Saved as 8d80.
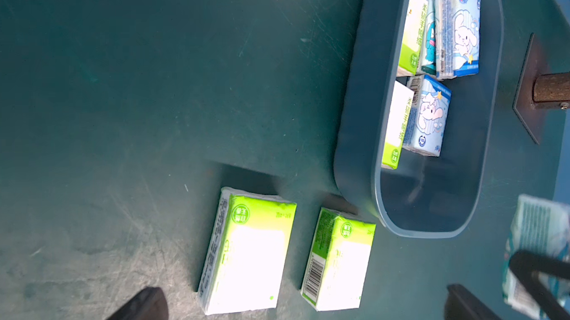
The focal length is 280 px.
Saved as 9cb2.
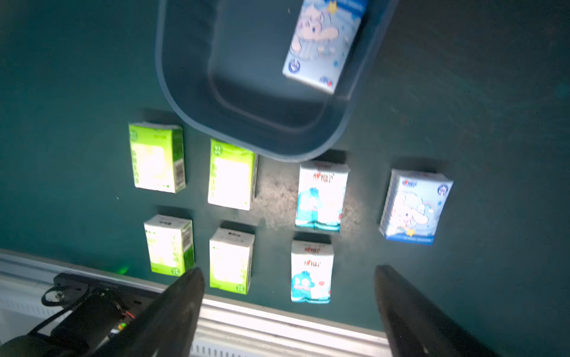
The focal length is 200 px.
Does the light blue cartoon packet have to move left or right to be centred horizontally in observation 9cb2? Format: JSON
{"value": "left"}
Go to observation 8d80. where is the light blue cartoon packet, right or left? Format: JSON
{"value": "right"}
